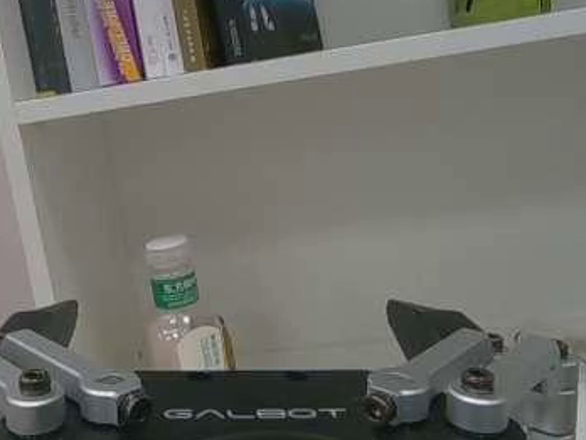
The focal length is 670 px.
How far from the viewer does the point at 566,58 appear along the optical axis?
74.1 centimetres

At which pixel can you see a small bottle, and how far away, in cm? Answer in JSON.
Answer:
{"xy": [179, 314], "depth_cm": 58.4}

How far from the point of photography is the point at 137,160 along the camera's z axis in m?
0.768

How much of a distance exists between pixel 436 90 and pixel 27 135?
443 mm

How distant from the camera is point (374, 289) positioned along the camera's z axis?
798 mm

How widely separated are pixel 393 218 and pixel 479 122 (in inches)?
5.58

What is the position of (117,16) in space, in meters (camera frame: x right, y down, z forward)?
(-0.155, -0.180, 0.559)

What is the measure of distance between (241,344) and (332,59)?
1.298 ft

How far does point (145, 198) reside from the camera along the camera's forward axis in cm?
78.0

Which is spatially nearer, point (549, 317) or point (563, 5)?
point (563, 5)

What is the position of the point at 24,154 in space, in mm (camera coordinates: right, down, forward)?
(-222, -54, 524)

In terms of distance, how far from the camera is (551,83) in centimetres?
74.7

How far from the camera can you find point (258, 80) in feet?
1.523

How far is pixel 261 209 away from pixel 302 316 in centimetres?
13.8

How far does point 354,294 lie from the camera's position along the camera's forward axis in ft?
2.649

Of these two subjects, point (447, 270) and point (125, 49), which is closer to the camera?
point (125, 49)

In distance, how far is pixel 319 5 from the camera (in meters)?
0.720

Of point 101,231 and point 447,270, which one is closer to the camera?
point 101,231
